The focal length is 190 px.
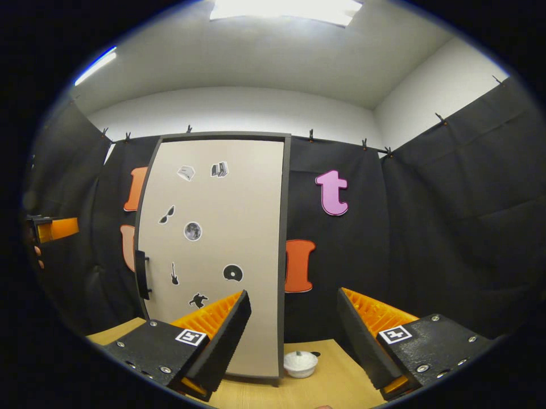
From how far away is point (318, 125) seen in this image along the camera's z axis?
1.52 meters

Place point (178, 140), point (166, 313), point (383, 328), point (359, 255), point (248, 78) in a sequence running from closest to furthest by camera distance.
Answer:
1. point (383, 328)
2. point (166, 313)
3. point (178, 140)
4. point (359, 255)
5. point (248, 78)

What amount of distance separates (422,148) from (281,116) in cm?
122.5

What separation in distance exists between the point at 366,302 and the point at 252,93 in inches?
80.73

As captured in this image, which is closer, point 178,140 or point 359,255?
point 178,140

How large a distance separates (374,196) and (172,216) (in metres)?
1.01

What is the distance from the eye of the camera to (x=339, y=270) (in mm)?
814

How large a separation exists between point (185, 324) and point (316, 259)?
81.8 centimetres

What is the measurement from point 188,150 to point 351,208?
824 millimetres

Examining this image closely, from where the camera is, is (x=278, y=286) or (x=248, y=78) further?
(x=248, y=78)

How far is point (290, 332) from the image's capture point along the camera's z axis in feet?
2.30

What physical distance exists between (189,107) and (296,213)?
1531 mm

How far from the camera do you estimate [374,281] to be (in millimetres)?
820

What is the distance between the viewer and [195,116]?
4.501ft

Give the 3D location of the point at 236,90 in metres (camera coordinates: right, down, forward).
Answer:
(-0.420, -1.372, 1.547)

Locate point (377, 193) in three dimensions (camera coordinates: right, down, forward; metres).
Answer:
(0.618, -0.075, 0.954)

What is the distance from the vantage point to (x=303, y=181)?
2.990ft

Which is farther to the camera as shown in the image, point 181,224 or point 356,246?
point 356,246

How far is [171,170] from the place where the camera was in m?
0.44

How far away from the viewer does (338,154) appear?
1.00 m

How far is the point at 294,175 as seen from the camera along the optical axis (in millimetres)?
904

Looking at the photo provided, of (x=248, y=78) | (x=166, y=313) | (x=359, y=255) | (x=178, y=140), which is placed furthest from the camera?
(x=248, y=78)

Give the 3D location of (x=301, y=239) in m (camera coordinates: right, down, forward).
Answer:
(0.131, 0.188, 0.836)
